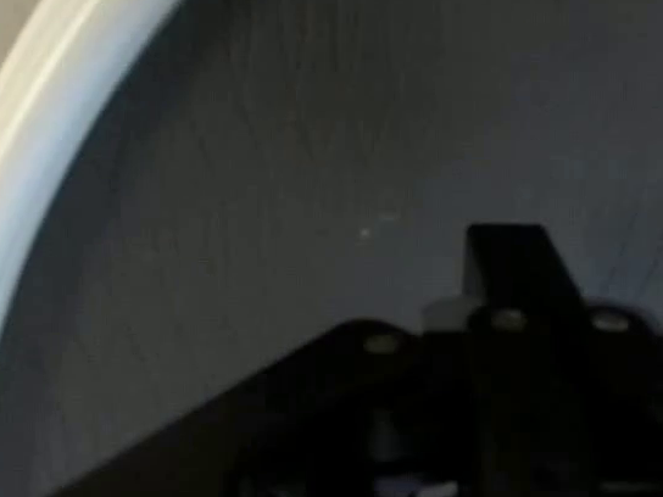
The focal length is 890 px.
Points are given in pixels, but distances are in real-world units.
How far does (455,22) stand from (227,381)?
0.098 metres

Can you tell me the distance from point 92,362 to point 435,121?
0.093m

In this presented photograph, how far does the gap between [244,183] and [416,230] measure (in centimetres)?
4.0

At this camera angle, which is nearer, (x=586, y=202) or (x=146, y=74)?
(x=146, y=74)

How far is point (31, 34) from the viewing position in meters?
0.159

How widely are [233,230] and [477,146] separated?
0.056m

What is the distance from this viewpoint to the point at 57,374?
7.93 inches

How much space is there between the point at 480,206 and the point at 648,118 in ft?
0.136

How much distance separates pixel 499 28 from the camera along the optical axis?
0.183 meters

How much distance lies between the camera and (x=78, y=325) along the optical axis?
19.8 cm

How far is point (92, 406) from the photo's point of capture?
20.7 centimetres

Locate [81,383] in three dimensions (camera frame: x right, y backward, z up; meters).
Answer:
(-0.056, -0.204, -0.030)

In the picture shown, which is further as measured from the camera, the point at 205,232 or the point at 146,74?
the point at 205,232

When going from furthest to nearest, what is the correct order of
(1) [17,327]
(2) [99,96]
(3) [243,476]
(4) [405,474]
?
(1) [17,327]
(2) [99,96]
(4) [405,474]
(3) [243,476]

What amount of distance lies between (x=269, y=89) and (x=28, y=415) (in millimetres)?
91

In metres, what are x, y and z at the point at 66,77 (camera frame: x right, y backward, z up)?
(-0.047, -0.158, 0.031)

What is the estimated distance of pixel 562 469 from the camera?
91 mm

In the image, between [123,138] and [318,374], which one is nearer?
[318,374]

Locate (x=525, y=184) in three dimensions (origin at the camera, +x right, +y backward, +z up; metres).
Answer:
(0.043, -0.199, 0.014)

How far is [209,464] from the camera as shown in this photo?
0.098m

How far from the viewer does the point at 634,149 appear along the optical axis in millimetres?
198

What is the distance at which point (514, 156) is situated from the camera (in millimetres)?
196

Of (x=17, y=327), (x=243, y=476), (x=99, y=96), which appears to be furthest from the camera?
(x=17, y=327)
